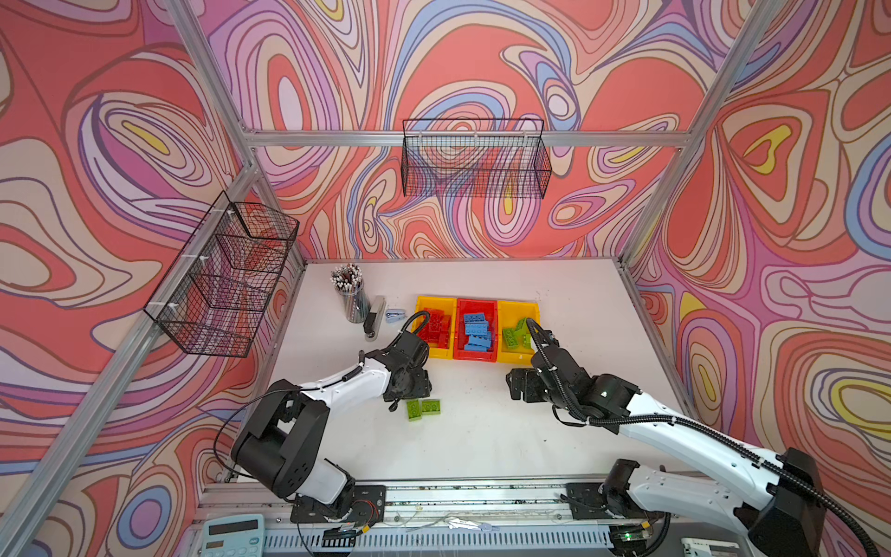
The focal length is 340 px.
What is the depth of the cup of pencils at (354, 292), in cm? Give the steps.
True size: about 19.1 cm
Opposite edges: (342, 264), (365, 321)
Size in pixels = sqrt((365 - 342)^2 + (321 - 264)^2) = 61 px
Depth = focal length * true size / size in pixels = 340 * 19.1 / 61 = 106.5 cm
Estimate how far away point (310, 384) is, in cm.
50.5
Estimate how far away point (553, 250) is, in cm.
127.0
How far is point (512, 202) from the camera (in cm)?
112.2
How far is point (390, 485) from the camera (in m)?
0.777
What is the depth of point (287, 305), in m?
1.172
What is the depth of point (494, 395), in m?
0.915
